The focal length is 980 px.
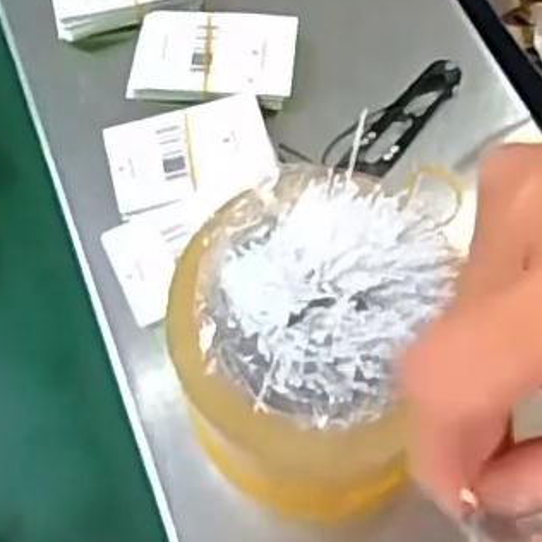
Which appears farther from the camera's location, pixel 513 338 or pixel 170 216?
pixel 170 216

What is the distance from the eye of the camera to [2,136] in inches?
20.47

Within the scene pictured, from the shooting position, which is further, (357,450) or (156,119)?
(156,119)

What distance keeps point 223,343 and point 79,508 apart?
17.1 centimetres

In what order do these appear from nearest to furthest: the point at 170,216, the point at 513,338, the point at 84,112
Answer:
the point at 513,338
the point at 170,216
the point at 84,112

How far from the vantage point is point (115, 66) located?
1.719 ft

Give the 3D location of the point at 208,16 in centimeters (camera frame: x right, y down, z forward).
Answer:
(-3.4, -13.6, 51.1)

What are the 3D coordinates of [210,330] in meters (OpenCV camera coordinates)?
(-0.020, 0.019, 0.320)

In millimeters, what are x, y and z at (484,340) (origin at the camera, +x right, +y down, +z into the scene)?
(41, 13, 193)

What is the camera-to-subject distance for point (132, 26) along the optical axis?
0.53 m

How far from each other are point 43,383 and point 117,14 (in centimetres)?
20.0

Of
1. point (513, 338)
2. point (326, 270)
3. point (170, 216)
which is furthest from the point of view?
point (170, 216)

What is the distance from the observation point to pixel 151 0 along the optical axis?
0.52 meters

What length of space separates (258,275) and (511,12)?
0.41 meters

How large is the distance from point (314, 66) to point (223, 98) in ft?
0.21

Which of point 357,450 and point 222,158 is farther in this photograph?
point 222,158

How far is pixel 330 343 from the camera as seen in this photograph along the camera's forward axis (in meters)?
0.32

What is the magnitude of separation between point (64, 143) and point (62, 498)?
0.570ft

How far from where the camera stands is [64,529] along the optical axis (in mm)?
450

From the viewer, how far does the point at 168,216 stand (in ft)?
1.48

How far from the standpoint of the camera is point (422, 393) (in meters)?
0.20

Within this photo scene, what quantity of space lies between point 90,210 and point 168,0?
128 mm

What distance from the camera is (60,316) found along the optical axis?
1.537 ft
